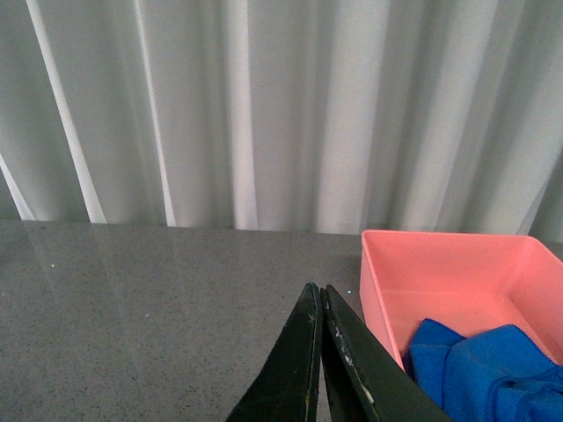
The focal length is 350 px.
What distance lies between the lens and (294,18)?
52.5cm

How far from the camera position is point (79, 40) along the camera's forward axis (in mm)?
549

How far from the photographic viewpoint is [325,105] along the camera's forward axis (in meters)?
0.595

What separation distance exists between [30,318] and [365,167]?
56.7 centimetres

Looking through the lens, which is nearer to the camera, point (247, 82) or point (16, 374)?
point (16, 374)

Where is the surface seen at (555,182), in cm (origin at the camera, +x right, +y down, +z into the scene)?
(49.2, -5.9, 62.3)

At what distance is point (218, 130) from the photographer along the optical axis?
64.0 centimetres

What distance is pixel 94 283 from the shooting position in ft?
1.820

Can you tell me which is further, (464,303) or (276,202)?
(276,202)

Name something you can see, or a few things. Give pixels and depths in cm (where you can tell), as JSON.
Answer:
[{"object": "desktop", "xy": [150, 300], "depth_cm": 52.0}, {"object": "blue towel", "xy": [484, 374], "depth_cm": 32.8}, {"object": "pink bin", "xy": [440, 265]}]

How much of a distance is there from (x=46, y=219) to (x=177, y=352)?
49.5 centimetres

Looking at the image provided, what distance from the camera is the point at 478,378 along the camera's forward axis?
324 millimetres

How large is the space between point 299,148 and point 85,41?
0.389 metres

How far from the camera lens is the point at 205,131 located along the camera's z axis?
63.6cm

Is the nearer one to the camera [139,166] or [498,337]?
[498,337]

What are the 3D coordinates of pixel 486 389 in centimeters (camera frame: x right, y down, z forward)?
(18.3, 15.6, 31.1)

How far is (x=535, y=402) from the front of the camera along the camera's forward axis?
1.008ft

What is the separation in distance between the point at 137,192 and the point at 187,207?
11.5 cm
